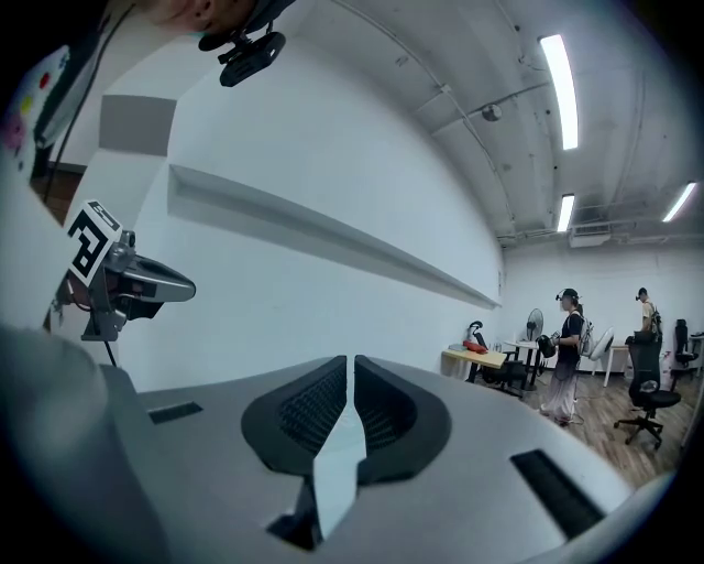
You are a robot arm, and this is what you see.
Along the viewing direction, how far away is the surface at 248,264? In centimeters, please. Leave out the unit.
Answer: 63.0
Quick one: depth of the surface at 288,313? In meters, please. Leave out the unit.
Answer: 0.727
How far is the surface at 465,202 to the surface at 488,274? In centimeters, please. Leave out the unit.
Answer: 140.9
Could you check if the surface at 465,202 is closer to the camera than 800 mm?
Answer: no
